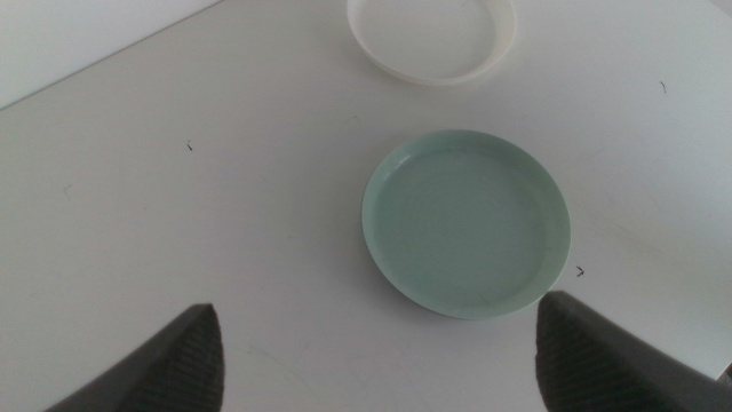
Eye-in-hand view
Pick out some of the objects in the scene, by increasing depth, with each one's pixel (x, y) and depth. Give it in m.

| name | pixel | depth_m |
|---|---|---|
| green plate | [469, 224] | 0.485 |
| white plate | [435, 42] | 0.614 |

